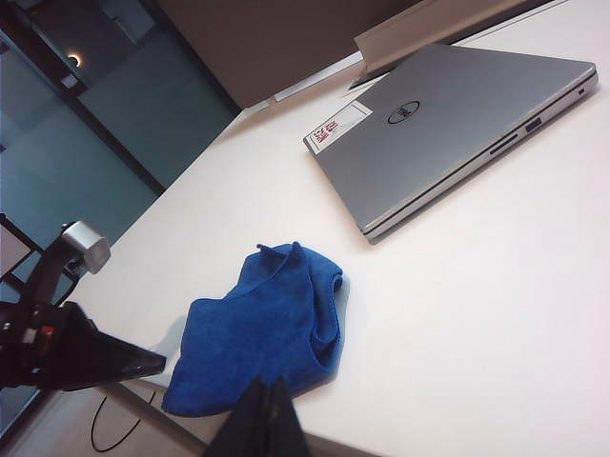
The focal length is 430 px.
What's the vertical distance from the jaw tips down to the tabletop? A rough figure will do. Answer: The drop is 14 centimetres.
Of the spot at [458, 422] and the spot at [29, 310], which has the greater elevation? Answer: The spot at [29, 310] is higher.
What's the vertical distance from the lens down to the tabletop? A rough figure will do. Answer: The camera is at 21 centimetres.
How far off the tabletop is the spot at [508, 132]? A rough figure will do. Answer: Its height is 2 centimetres.
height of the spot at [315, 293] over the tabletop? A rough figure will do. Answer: Its height is 2 centimetres.
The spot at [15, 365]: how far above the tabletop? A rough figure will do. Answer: It's 12 centimetres up.
